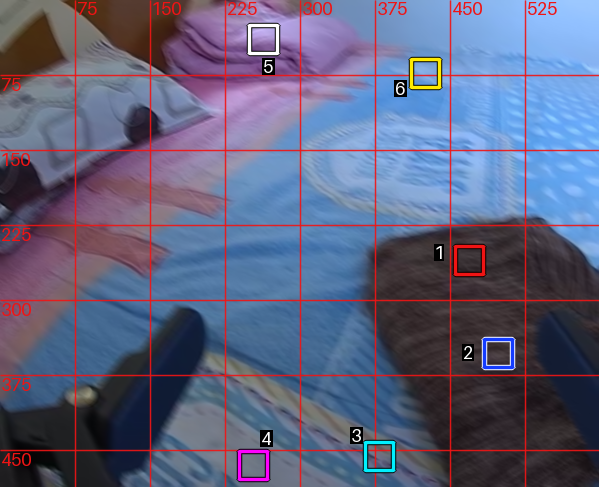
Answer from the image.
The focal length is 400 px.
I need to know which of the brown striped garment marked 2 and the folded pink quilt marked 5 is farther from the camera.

the folded pink quilt

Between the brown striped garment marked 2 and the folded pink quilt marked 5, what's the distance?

99.1cm

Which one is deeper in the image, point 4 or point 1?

point 1

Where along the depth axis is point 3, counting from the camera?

23.3cm

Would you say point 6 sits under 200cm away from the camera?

yes

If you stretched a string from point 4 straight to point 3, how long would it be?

8.2cm

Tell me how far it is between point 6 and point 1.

83.2cm

